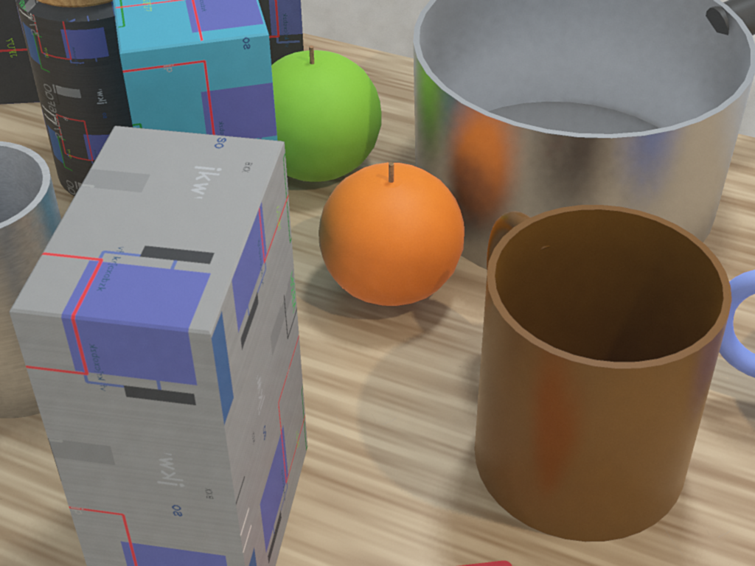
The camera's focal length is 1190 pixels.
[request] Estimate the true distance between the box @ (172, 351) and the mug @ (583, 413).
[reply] 16.3 centimetres.
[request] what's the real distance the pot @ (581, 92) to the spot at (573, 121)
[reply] 2.2 centimetres.
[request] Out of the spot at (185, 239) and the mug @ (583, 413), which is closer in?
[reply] The spot at (185, 239).
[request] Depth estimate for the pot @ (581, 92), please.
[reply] 70.8 centimetres.
